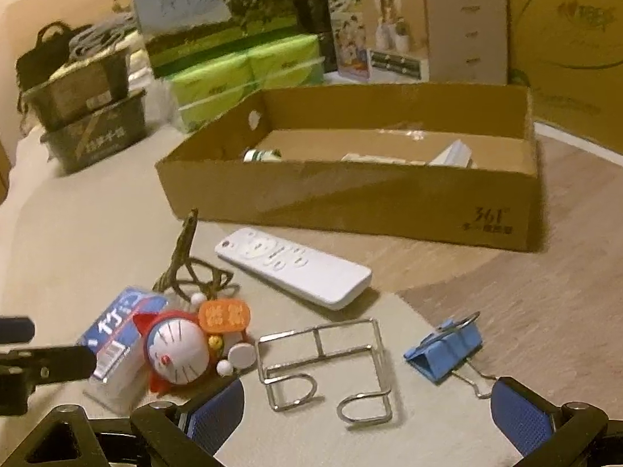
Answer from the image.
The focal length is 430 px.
[request] If the blue binder clip rolls and bumps the white remote, does the white remote get pushed right or left as the camera sees it?
[reply] left
[request] If the picture were gradually cropped from its left side, which of the blue binder clip or the white remote would survive longer?
[reply] the blue binder clip
[request] For a product photo, which of the cardboard box at column 430, row 29 or the blue binder clip would need the bigger light tent?
[reply] the cardboard box
[request] Sweeping sideways from the photo's centre, which direction gets you to the cardboard box at column 430, row 29 before you hit the edge, left or right?
[reply] right
[request] Imagine wiping the image blank with a sideways stroke beginning at the left border. Does the cardboard box at column 430, row 29 vanish ahead of the centre point?
[reply] no
[request] The left gripper takes the cardboard box at column 430, row 29 and the right gripper takes the blue binder clip, both held across their width. Which gripper is closed further, left arm or right arm?
[reply] right arm
